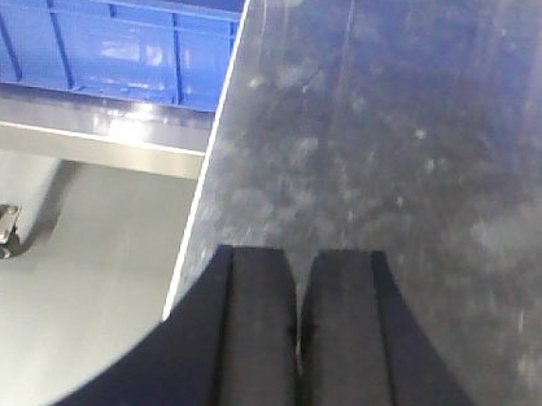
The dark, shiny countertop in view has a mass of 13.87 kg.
<question>Distance from the blue crate located at (91,13) to pixel (126,47) (cm)?</question>
<answer>Roughly 5.2cm</answer>
<question>Which lies at the greater depth: pixel (505,321) or the blue crate located at (91,13)?</question>
<answer>The blue crate located at (91,13)</answer>
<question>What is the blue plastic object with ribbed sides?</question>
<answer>A plastic crate</answer>
<question>what is distance between pixel (206,240) and pixel (524,394)
Use cm.</question>
<answer>Roughly 12.0cm</answer>
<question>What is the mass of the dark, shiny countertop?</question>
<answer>13.87 kg</answer>
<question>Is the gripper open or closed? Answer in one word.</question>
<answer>Closed</answer>
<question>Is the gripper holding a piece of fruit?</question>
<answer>No, the gripper is not holding any fruit.</answer>
